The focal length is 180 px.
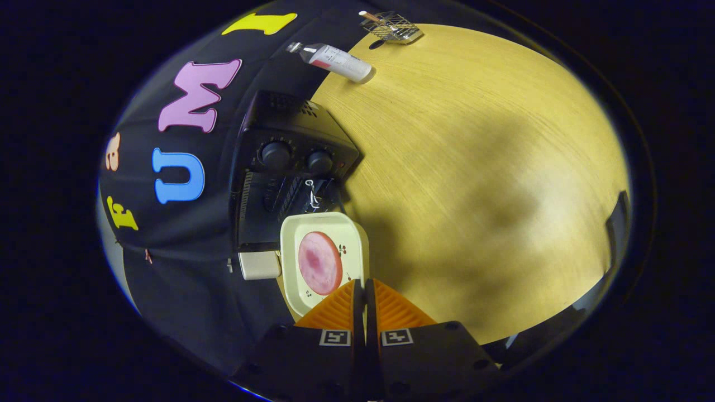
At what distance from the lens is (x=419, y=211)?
231mm

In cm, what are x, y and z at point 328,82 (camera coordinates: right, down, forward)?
(-10.1, -41.9, 40.5)

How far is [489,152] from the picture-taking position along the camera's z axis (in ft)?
0.516

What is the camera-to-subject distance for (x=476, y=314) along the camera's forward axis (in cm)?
16.1

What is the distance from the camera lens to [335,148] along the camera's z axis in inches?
9.37

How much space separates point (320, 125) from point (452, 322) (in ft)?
0.979

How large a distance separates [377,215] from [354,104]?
26.4 centimetres

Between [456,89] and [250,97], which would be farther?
[250,97]

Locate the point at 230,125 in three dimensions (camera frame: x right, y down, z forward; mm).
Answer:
(-510, -367, 494)

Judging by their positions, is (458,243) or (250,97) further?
(250,97)

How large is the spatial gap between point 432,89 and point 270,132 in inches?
8.95

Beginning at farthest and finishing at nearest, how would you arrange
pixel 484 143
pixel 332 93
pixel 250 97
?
pixel 250 97, pixel 332 93, pixel 484 143

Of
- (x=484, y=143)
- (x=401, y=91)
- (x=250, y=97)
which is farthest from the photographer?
(x=250, y=97)

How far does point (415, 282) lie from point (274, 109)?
0.353 meters

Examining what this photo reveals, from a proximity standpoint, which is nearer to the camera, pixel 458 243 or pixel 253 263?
pixel 458 243

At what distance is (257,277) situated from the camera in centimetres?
55.7

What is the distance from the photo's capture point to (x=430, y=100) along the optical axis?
0.201m

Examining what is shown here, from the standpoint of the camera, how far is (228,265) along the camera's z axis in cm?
86.9

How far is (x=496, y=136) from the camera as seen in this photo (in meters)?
0.147

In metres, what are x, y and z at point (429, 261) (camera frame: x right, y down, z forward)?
(0.087, 0.080, 0.219)

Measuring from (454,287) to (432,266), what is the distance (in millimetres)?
46

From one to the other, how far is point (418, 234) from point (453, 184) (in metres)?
0.087

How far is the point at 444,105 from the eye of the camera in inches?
7.41
